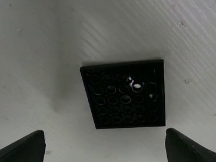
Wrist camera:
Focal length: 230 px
Tell me how far the end effector's fingertips are from the flat black studded plate at (124,93). Use a full sentence.

Measured at the fingertips, my distance to the flat black studded plate at (124,93) is 2.9 centimetres.

